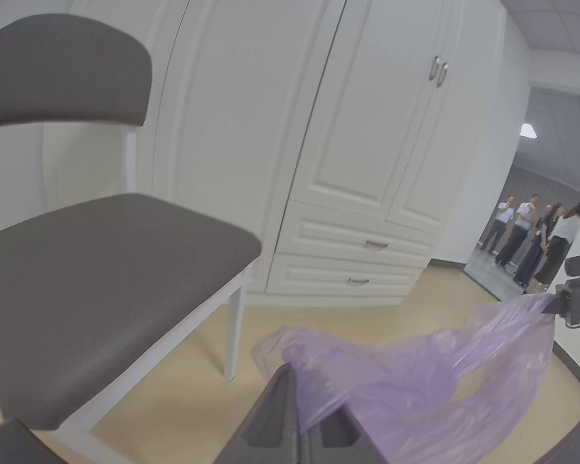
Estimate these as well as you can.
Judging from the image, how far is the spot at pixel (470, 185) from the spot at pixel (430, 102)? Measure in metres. 1.49 metres
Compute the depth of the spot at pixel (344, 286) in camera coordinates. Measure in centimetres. 87 centimetres
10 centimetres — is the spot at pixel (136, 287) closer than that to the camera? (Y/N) N
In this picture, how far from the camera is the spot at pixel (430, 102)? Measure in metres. 0.60 metres
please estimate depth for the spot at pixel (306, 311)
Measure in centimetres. 85 centimetres
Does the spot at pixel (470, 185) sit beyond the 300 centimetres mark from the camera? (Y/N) N
